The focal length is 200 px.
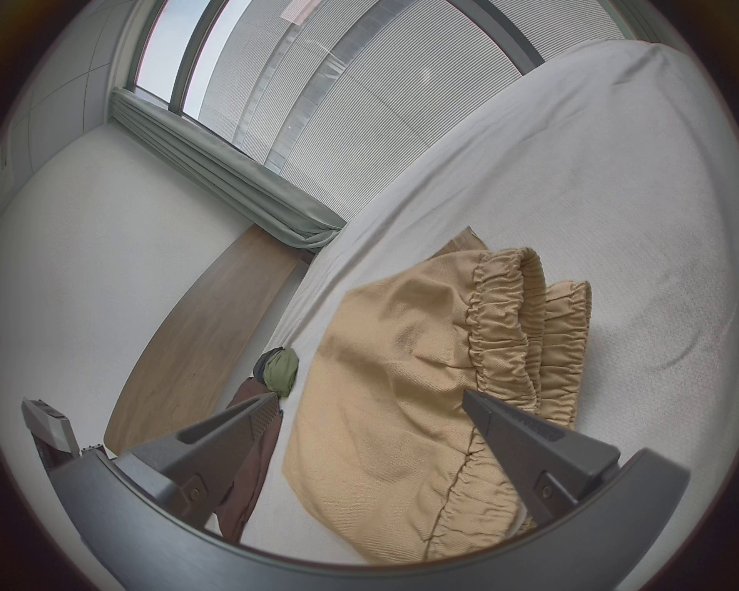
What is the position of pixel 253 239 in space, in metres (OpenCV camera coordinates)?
(-0.703, -0.345, 1.096)

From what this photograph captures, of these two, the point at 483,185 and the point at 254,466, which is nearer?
the point at 483,185

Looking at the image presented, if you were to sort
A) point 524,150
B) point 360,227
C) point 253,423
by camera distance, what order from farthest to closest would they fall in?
point 360,227 > point 524,150 > point 253,423

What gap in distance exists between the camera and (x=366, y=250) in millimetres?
452

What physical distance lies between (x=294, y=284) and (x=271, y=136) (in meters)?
0.915

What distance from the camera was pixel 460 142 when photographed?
41.8 centimetres

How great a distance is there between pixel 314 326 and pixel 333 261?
0.322 meters

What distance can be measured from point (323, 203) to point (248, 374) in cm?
101.3

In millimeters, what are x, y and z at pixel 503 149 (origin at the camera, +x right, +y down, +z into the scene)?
(209, -228, 229)

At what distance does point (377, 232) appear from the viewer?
45.0 centimetres

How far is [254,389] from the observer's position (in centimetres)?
41.2

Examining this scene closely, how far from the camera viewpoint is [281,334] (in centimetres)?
70.6

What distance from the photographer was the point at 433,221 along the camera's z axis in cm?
28.0

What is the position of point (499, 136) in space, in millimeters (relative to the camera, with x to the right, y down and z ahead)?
(241, -295, 264)

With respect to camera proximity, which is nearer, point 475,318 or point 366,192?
point 475,318

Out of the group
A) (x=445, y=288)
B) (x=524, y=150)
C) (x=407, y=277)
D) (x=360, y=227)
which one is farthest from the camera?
(x=360, y=227)

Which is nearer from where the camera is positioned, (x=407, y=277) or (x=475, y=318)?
(x=475, y=318)

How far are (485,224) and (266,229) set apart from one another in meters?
1.248

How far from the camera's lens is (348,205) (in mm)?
1143

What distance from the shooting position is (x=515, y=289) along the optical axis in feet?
0.242

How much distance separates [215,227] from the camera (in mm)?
999

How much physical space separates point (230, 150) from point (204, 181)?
0.276 metres

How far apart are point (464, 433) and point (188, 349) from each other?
1027mm
